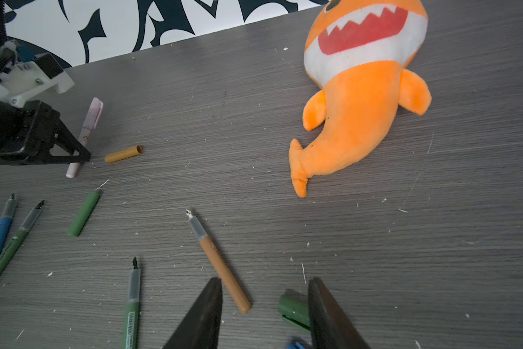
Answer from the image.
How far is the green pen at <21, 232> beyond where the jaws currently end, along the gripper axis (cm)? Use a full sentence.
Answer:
To be level with the green pen at <21, 232>, the gripper must still advance 16.9cm.
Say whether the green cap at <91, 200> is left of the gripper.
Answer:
yep
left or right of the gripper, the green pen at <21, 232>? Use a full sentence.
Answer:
The green pen at <21, 232> lies to the gripper's left.
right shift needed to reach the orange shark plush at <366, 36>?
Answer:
yep
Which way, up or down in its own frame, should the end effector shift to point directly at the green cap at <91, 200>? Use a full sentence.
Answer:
For pointing at the green cap at <91, 200>, the required vertical shift in gripper coordinates is down.
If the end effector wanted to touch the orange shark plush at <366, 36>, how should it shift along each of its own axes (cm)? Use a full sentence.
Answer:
Using the gripper's own axes, the move from the fingertips to the orange shark plush at <366, 36> is 9.8cm to the right, 10.4cm up and 16.5cm forward.
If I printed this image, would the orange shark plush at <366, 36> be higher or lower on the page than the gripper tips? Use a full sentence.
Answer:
In the image, the orange shark plush at <366, 36> appears higher than the gripper tips.
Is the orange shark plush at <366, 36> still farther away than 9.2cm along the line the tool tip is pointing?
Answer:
yep
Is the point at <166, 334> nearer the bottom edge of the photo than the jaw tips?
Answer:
Yep.
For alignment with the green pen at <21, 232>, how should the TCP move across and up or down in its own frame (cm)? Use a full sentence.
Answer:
In the gripper frame, pointing the fingers straight at the green pen at <21, 232> calls for a shift of 34.9cm to the left and 12.3cm down.
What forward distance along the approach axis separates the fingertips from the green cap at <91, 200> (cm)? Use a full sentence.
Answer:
In the gripper's forward direction, the gap from the tips to the green cap at <91, 200> measures 18.4cm.
